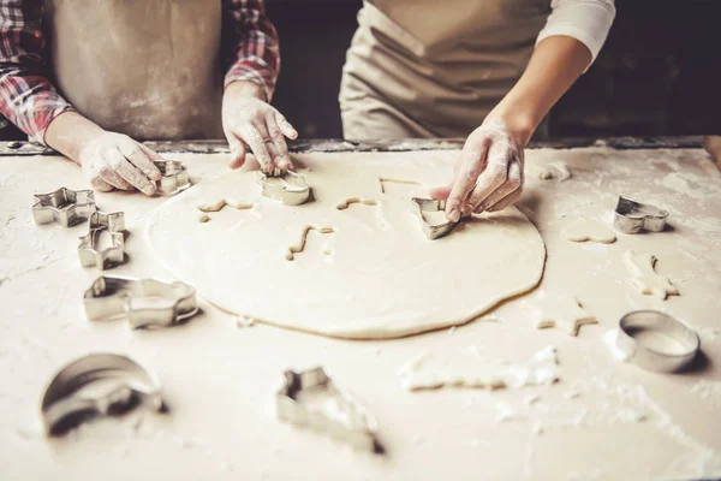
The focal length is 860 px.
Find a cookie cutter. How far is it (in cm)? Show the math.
Position in the image: (97, 391)
Edges: (41, 405), (155, 376)
Apparent size = √((155 - 41)² + (405 - 376)²) = 118 px
True size ≈ 8.4 cm
Distance from the camera = focal length × true size / apparent size = 860 × 8.4 / 118 = 61.2 cm
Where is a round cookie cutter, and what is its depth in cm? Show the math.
Position in the image: (654, 334)
Edges: (619, 330), (697, 352)
Apparent size = √((697 - 619)² + (352 - 330)²) = 81 px
True size ≈ 6.6 cm
Distance from the camera = focal length × true size / apparent size = 860 × 6.6 / 81 = 70.1 cm
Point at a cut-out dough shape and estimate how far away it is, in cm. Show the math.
Position in the image: (480, 370)
Edges: (400, 373), (558, 368)
Apparent size = √((558 - 400)² + (373 - 368)²) = 158 px
True size ≈ 12.0 cm
Distance from the camera = focal length × true size / apparent size = 860 × 12.0 / 158 = 65.3 cm
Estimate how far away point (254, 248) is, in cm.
78.1
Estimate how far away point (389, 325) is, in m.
0.69
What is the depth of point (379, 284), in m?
0.74
